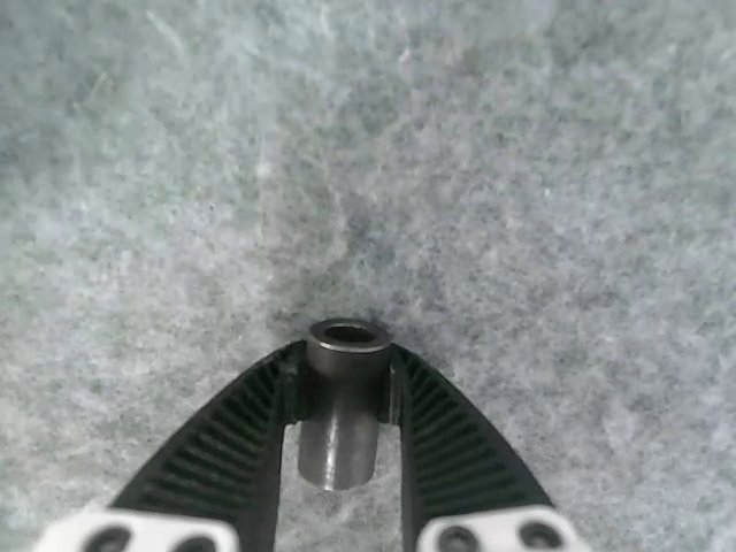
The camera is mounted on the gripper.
Query: distance from camera to the point at (706, 501)? Reply in plain English.
Result: About 134 millimetres.
Query: distance from camera to the dark hollow sleeve at pixel (342, 415)? Reply in plain English.
Result: About 110 millimetres.
Query: distance from camera to the point at (270, 136)? Reply in plain English.
Result: About 110 millimetres.
Query: distance from camera to the point at (76, 362)? Reply in plain English.
Result: About 127 millimetres.
